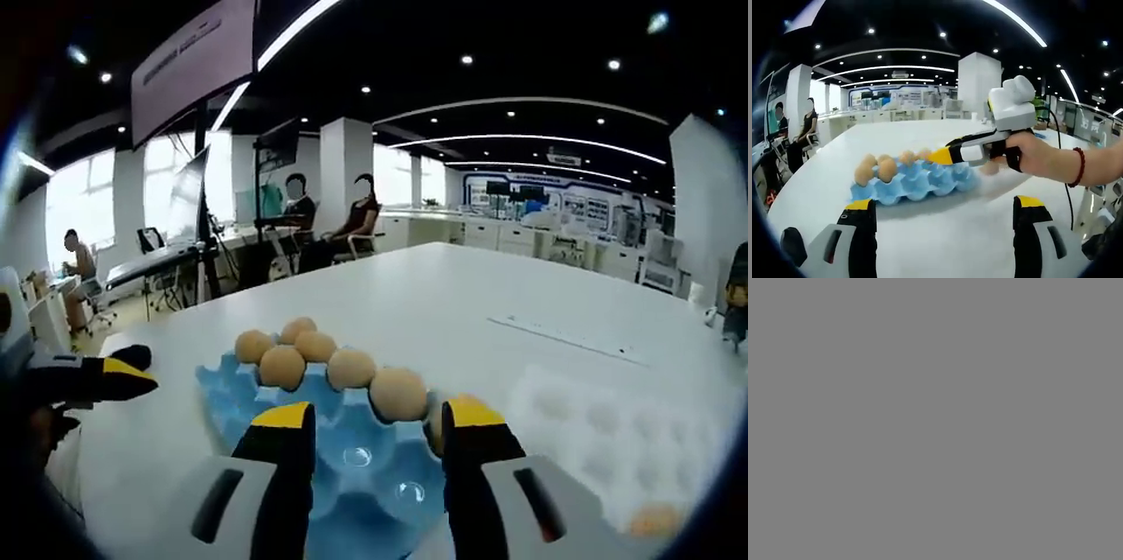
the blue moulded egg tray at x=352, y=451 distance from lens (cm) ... 13.4
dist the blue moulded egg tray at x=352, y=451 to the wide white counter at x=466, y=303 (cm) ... 34.7
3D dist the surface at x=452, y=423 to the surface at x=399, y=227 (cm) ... 324.5
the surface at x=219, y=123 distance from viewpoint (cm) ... 266.8
